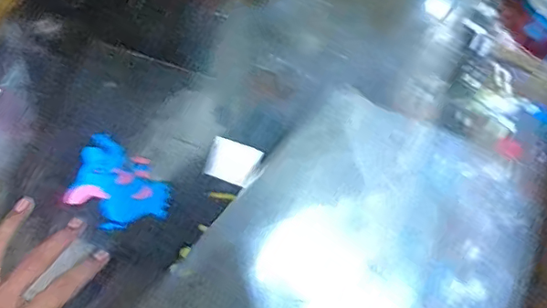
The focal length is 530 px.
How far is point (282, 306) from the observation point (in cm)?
47.0

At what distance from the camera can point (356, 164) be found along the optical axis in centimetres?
47.2

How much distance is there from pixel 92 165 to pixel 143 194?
56 mm

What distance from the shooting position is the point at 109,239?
462 millimetres

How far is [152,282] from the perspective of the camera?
0.460 meters

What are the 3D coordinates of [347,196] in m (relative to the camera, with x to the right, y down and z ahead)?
(0.063, 0.037, 0.472)

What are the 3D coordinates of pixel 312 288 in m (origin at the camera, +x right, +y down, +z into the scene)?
(0.032, 0.116, 0.473)

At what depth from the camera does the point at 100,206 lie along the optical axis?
475 millimetres

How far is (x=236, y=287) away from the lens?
1.535 ft

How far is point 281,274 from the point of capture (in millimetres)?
472

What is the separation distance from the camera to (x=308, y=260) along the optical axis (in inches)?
18.69

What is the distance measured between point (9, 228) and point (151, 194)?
123 millimetres

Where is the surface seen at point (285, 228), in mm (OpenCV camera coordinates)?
(9, 65, 472)

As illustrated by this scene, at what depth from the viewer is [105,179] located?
0.482 m

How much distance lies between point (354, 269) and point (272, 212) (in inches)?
3.35
